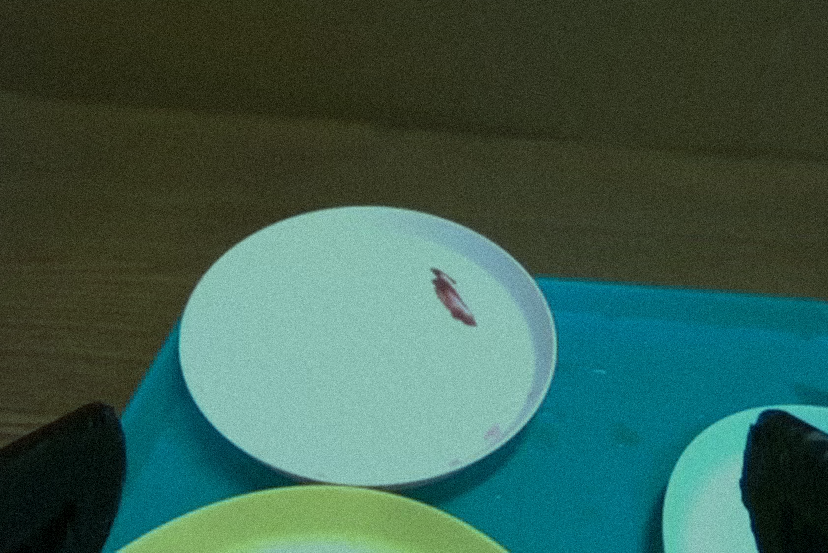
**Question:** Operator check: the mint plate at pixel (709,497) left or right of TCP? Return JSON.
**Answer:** {"value": "right"}

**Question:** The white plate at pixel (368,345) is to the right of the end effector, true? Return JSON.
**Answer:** {"value": false}

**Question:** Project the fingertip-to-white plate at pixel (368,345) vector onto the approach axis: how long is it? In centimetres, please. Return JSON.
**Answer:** {"value_cm": 20.2}

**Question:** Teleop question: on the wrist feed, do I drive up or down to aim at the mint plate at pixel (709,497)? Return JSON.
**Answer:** {"value": "down"}

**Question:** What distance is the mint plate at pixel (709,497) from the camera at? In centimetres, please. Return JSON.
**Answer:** {"value_cm": 27.3}

